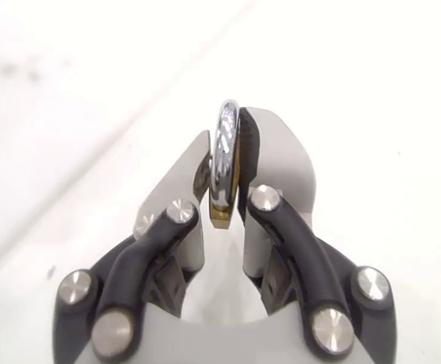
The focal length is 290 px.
I'd like the distance from the camera to pixel (69, 59). Tell me briefly.
21.5 centimeters, roughly.
depth of pixel (438, 151)
Tell me briefly.
18.3 centimeters from the camera.
Which sits in front relative to the camera, pixel (371, 308) or pixel (349, 227)? Answer in a sentence.
Pixel (371, 308) is closest.
pixel (289, 354) or pixel (438, 262) nearer to camera
Tell me briefly.
Should be pixel (289, 354).
Measure how far pixel (69, 59) and pixel (349, 227) are from each other. Tell me briefly.
23.2 centimeters
Depth estimate for pixel (27, 321), please. Tell me briefly.
Roughly 16.4 centimeters.
Can you measure pixel (27, 321) to pixel (289, 354)? Tell me briefly.
Estimated: 16.0 centimeters.
